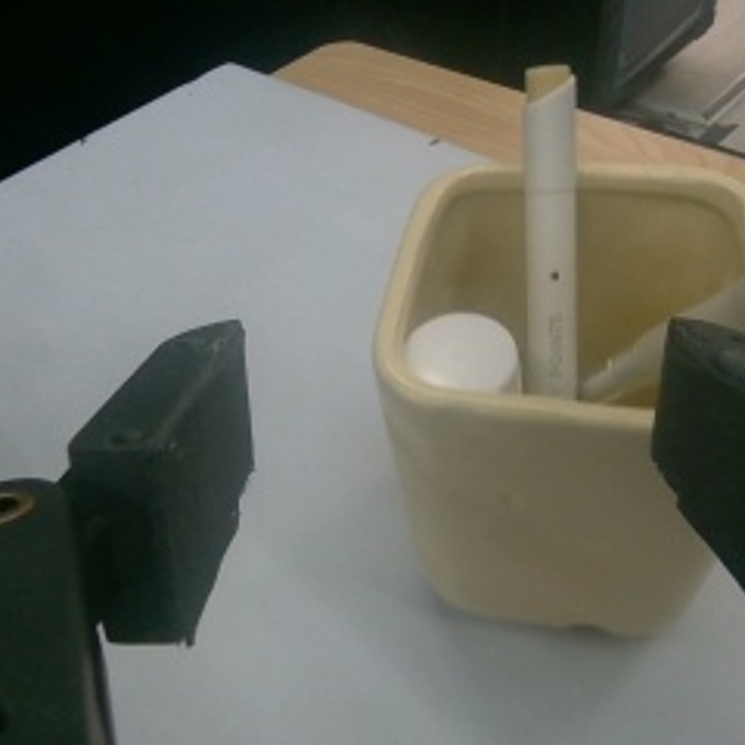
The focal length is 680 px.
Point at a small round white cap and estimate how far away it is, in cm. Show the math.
Location: (457, 355)
Endpoints: (408, 345), (516, 356)
Size in pixels = √((516 − 408)² + (356 − 345)²) = 109 px
True size ≈ 2.3 cm
Depth = focal length × true size / size in pixels = 680 × 2.3 / 109 = 14.3 cm
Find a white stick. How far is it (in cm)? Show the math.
Location: (554, 234)
Endpoints: (526, 232), (575, 232)
Size in pixels = 575 − 526 = 49 px
True size ≈ 1.2 cm
Depth = focal length × true size / size in pixels = 680 × 1.2 / 49 = 16.7 cm
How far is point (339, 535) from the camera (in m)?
0.234
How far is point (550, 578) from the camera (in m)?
0.173
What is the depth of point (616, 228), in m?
0.178
